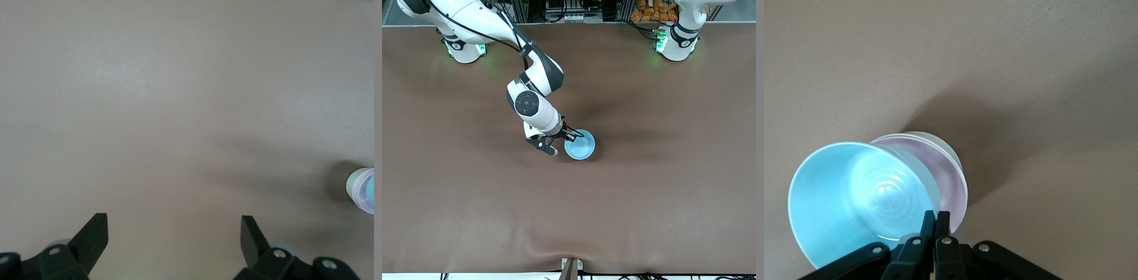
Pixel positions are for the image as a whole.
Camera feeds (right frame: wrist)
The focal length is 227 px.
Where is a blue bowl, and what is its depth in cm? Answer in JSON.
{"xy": [858, 199], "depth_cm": 20.1}
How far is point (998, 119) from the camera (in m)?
0.219
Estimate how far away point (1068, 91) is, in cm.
20.1
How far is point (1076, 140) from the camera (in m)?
0.212
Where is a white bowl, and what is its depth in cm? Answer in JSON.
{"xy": [952, 153], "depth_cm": 22.5}
